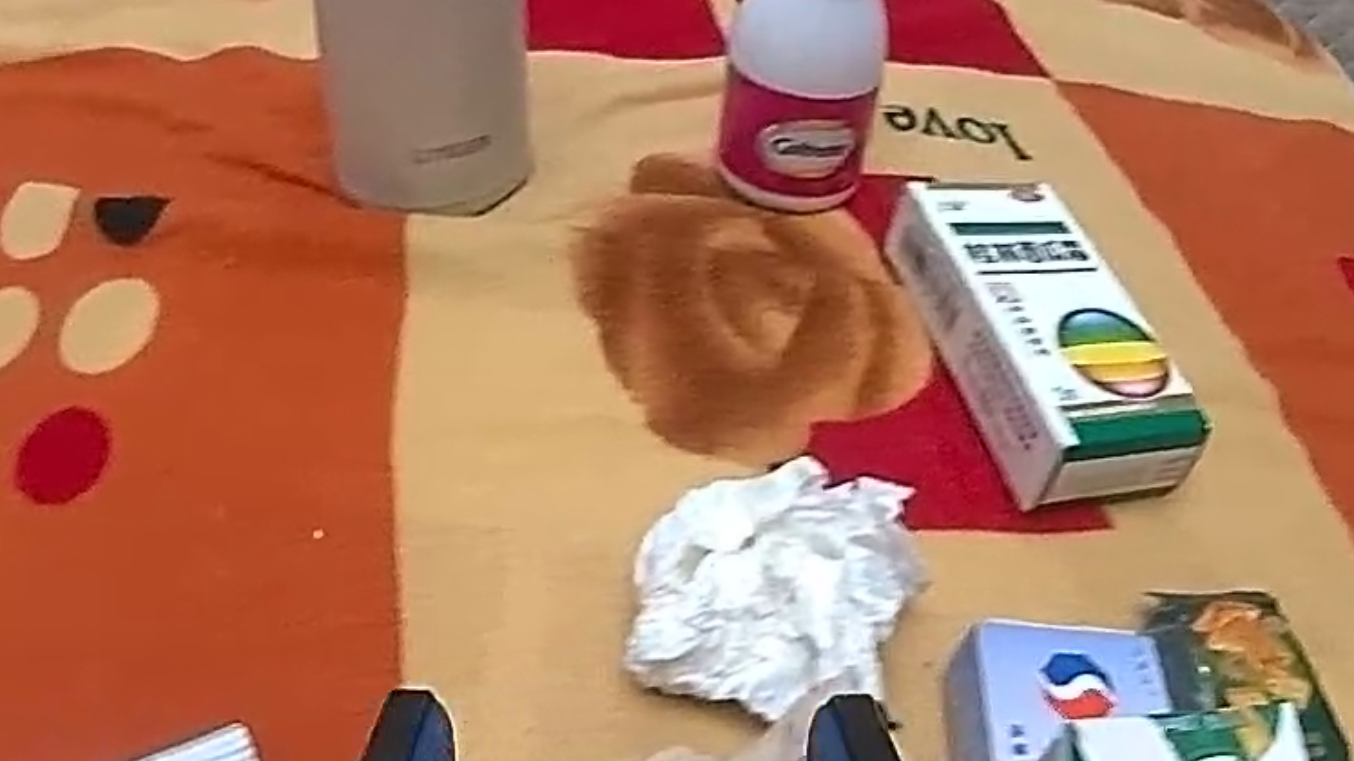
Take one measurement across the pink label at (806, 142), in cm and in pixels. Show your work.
Actual span ≈ 4.6 cm
Edge pixels: (720, 133), (864, 149)
Span in pixels = √((864 - 720)² + (149 - 133)²) = 145 px
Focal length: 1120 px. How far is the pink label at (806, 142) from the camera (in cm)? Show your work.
Distance from the camera = focal length × actual span / span in pixels = 1120 × 4.6 / 145 = 35.5 cm
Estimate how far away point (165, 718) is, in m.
0.224
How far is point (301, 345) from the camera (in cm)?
30.0
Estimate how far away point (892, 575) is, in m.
0.228
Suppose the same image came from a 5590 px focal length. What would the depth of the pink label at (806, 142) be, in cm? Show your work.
Distance from the camera = focal length × actual span / span in pixels = 5590 × 4.6 / 145 = 177.3 cm
